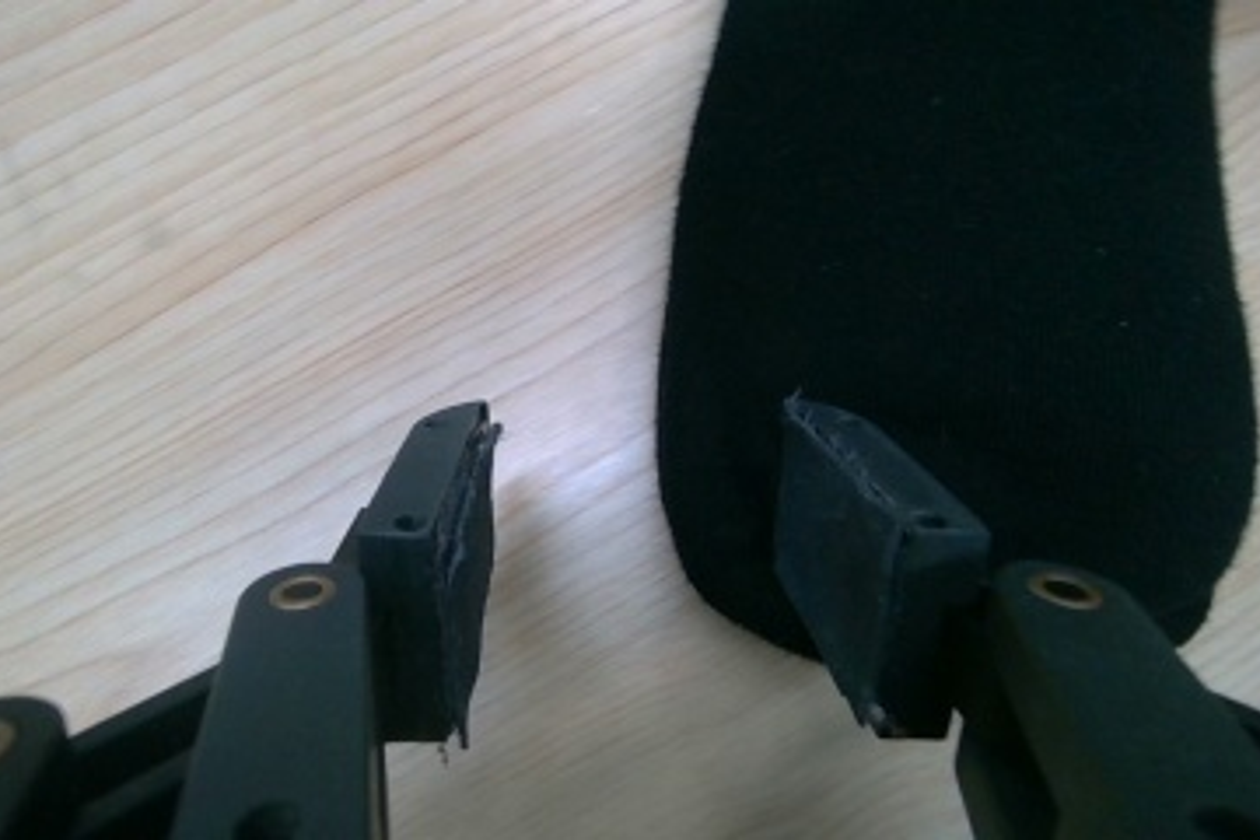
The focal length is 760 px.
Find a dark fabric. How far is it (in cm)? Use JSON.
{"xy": [957, 253], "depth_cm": 11.8}
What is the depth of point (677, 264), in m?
0.122
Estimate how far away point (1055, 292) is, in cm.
11.2
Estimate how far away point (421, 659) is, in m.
0.071
